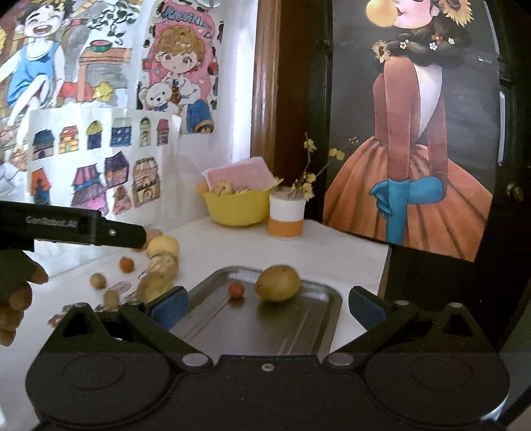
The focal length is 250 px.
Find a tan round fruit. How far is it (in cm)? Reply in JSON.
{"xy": [279, 283], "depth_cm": 32.6}
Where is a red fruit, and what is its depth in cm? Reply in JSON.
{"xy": [236, 289], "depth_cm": 35.0}
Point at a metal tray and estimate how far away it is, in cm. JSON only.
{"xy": [220, 325], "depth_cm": 29.7}
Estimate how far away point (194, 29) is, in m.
0.46
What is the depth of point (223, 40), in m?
0.56
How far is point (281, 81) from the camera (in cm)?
63.0
